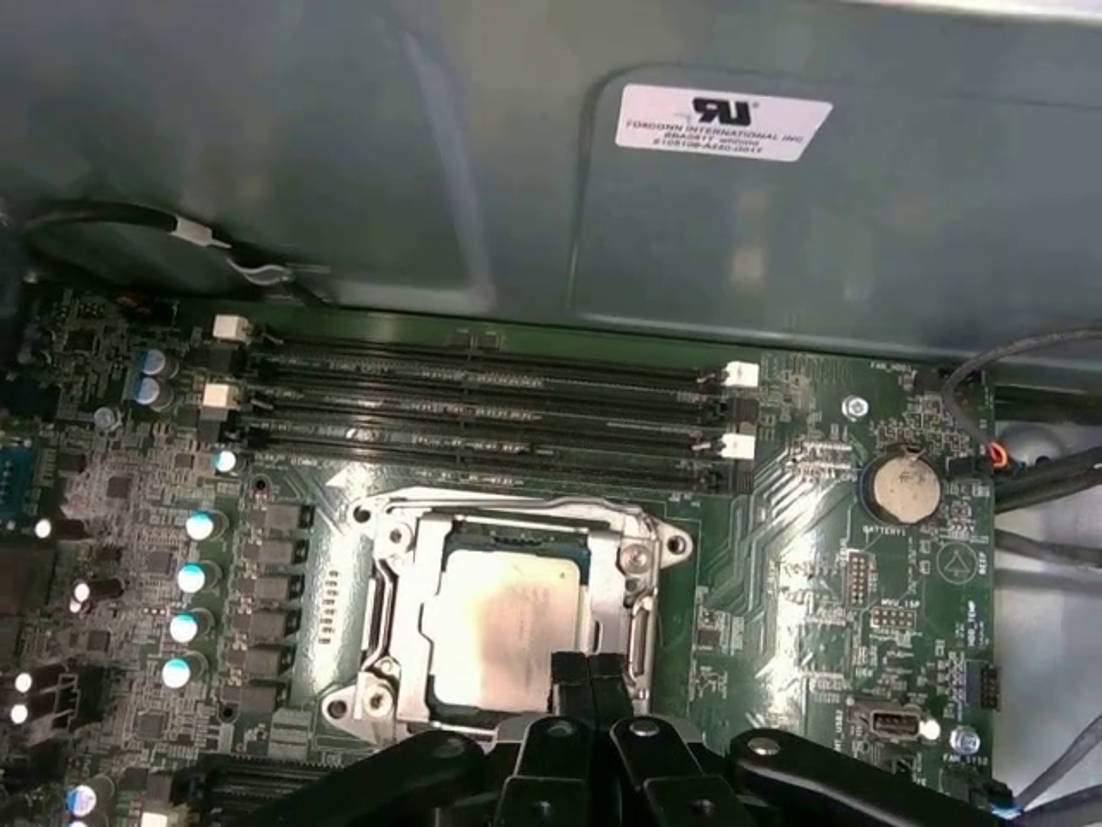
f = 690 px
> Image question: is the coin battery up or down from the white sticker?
Down.
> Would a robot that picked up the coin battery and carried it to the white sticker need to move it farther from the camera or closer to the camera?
Closer.
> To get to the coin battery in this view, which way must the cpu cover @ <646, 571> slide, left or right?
Right.
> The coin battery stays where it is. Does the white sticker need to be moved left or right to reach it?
Right.
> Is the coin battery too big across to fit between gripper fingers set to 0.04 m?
No.
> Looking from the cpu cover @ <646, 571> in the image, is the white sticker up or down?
Up.
